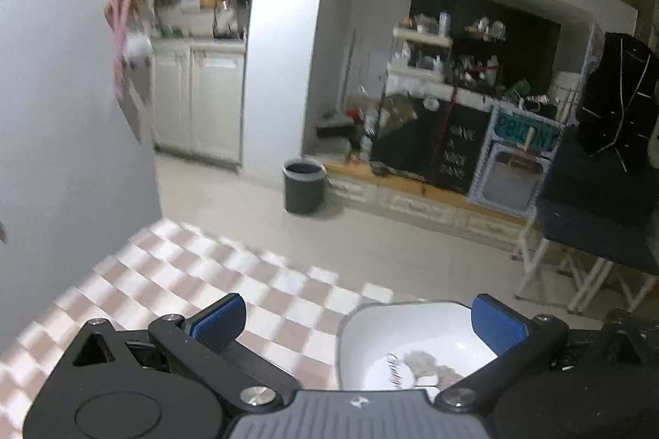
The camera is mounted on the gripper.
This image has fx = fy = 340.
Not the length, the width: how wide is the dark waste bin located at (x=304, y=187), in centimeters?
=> Roughly 23.7 centimeters.
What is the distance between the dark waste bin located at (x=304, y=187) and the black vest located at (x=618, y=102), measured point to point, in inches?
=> Roughly 68.2 inches.
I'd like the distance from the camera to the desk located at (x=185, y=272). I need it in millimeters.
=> Roughly 424 millimeters.
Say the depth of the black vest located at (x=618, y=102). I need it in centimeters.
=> Roughly 127.2 centimeters.
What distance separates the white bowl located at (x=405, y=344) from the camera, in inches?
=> Roughly 15.3 inches.
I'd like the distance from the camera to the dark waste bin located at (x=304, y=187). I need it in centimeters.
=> Roughly 182.5 centimeters.
